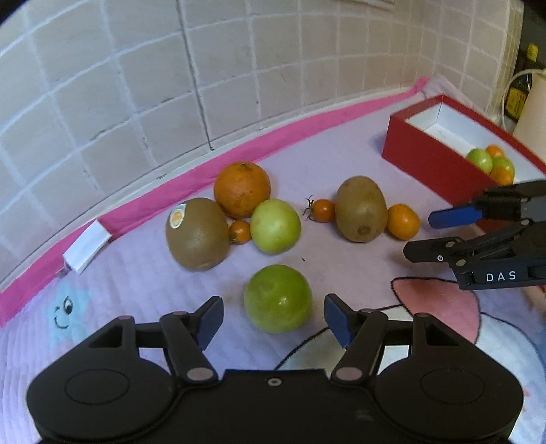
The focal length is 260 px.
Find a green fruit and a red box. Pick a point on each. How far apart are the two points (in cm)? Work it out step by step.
Green fruit: pixel (277, 293), depth ≈ 16.7 cm
Red box: pixel (431, 136), depth ≈ 23.7 cm
Difference across the image ≈ 23.4 cm
Depth difference = 23.7 - 16.7 = 7.0 cm
Total distance = sqrt(difference across the image^2 + depth difference^2) = sqrt(23.4^2 + 7.0^2) = 24.4 cm
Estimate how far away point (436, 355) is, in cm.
6.2
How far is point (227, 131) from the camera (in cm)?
30.7
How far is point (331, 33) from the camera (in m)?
0.278
